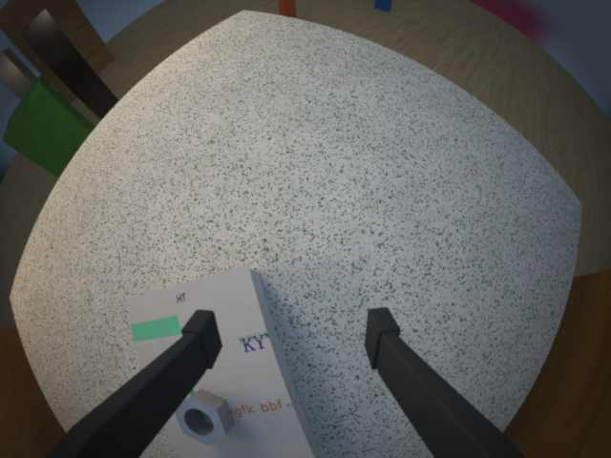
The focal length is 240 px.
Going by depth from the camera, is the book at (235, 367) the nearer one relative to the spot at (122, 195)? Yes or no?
Yes.

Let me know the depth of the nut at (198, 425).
12.7 centimetres.

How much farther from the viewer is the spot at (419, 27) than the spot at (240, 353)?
116.1 centimetres.

